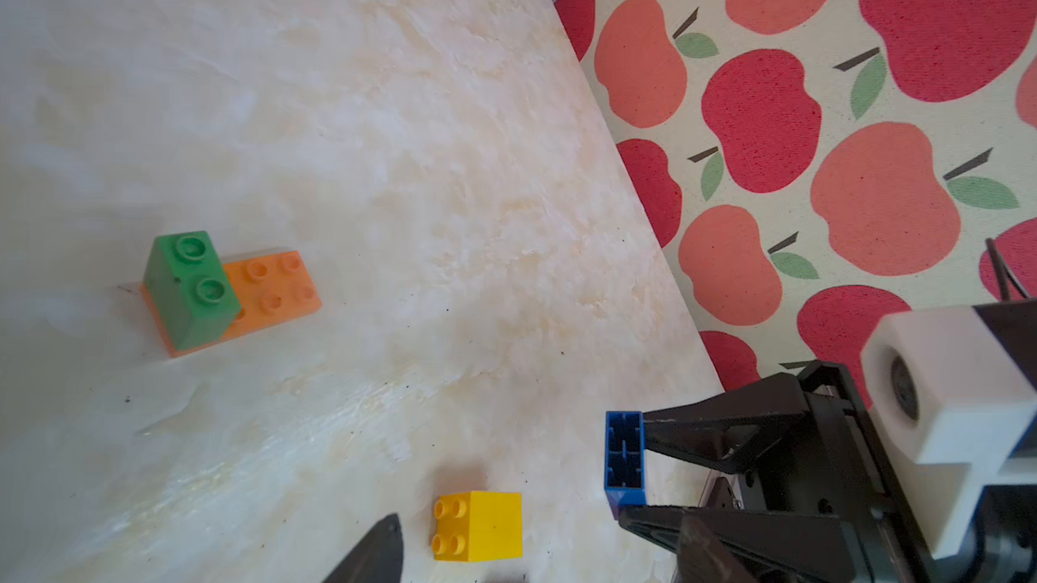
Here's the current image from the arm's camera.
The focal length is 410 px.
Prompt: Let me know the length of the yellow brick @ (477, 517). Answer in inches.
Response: 1.9 inches

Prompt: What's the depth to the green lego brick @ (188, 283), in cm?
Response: 14.7 centimeters

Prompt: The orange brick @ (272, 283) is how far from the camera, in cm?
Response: 19.6 centimeters

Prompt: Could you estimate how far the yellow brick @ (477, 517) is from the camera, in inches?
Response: 8.6 inches

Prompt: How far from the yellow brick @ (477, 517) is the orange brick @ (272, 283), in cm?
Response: 15.3 centimeters

